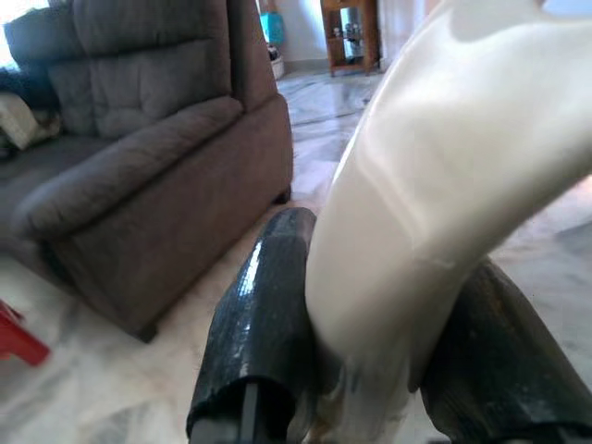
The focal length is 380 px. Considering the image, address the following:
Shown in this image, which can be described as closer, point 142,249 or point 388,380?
point 388,380

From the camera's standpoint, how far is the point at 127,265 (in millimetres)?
947

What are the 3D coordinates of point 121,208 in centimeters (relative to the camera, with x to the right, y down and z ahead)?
(-42.2, -2.4, 90.9)

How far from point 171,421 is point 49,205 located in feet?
1.92

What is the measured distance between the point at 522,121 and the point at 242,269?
4.9 centimetres

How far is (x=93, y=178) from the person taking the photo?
88.2 centimetres

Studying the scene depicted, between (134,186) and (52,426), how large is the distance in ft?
2.17

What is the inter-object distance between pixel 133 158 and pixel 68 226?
0.22 meters

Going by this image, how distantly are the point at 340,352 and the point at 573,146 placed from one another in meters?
0.04

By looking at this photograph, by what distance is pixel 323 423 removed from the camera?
0.229ft

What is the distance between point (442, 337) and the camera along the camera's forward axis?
0.06 metres

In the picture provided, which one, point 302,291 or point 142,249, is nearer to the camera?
point 302,291

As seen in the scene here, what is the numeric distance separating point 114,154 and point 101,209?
0.512ft

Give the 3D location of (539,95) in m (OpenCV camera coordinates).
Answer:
(0.033, -0.017, 0.051)

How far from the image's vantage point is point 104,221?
886 millimetres

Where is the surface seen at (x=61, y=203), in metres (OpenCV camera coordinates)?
(-0.527, -0.034, 0.842)

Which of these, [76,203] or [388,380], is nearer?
[388,380]

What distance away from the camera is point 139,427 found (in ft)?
3.01

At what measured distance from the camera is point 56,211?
834 millimetres

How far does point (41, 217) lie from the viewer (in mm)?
835

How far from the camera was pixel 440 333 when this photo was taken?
6.1cm
